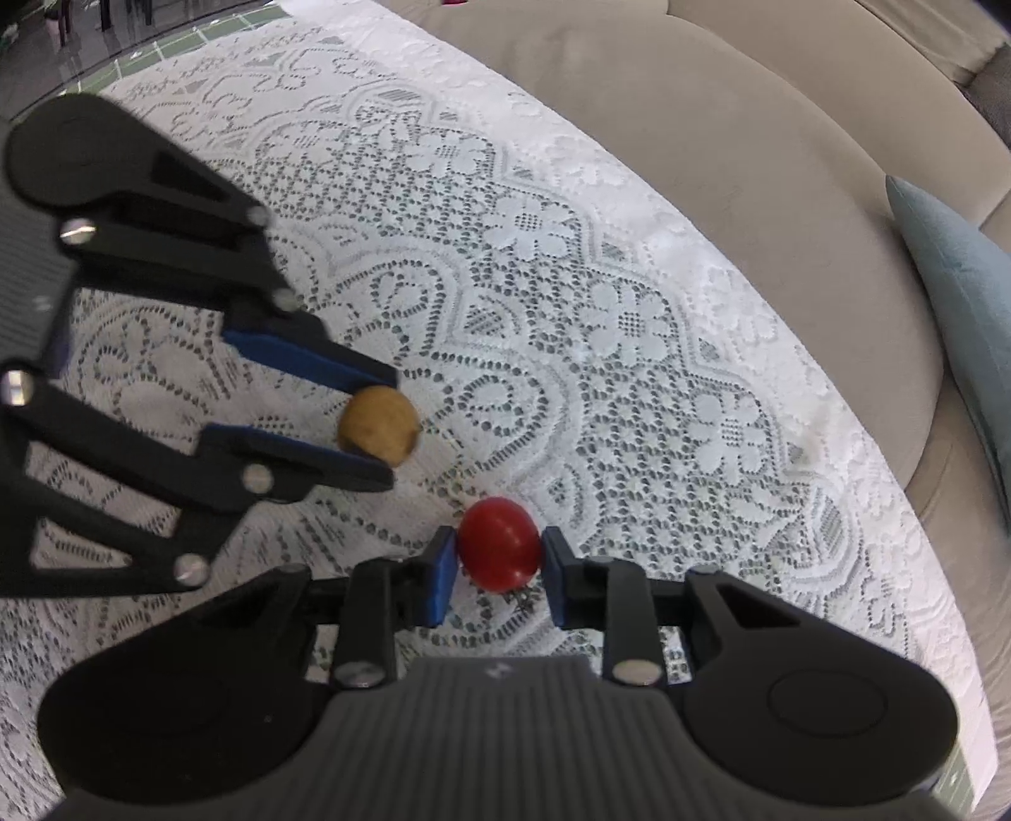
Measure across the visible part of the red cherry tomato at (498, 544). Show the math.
Physical span ≈ 3.0 cm
Opposite edges: (484, 499), (514, 590)
Span in pixels = √((514 - 484)² + (590 - 499)²) = 96 px
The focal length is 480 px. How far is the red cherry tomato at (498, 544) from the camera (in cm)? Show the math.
Depth = focal length × physical span / span in pixels = 480 × 3.0 / 96 = 15.0 cm
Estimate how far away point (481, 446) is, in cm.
18.5
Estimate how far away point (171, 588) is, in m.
0.08
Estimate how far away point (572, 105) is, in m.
0.32
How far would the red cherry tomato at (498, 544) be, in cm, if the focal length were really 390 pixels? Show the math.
Depth = focal length × physical span / span in pixels = 390 × 3.0 / 96 = 12.2 cm
